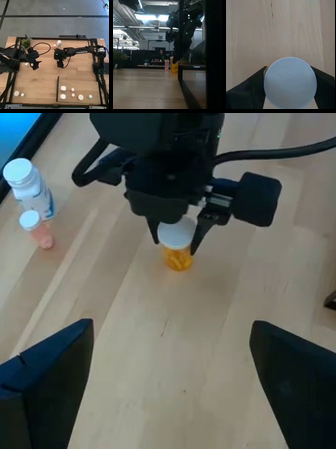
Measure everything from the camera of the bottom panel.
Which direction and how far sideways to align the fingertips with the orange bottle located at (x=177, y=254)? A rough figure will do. 3 centimetres to the right.
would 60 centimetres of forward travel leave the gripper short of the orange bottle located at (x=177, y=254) No.
